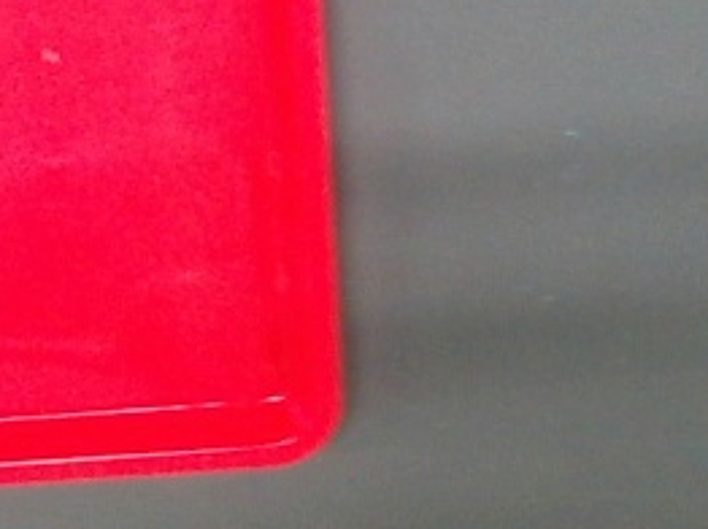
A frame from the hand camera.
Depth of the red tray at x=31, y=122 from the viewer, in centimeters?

From the lens, the red tray at x=31, y=122 is about 49.7 centimeters away.

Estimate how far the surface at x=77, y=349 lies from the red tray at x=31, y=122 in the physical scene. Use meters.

The vector from the red tray at x=31, y=122 to the surface at x=77, y=349 has a length of 0.123 meters.

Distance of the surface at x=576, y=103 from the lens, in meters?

Relative to the camera, the surface at x=576, y=103 sits at a depth of 0.525 meters.

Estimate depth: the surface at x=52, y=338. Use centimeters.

Along the camera's viewing axis, the surface at x=52, y=338 is 53.7 centimeters out.

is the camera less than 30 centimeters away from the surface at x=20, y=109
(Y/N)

N

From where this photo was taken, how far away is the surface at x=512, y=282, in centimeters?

The surface at x=512, y=282 has a depth from the camera of 55.3 centimeters.

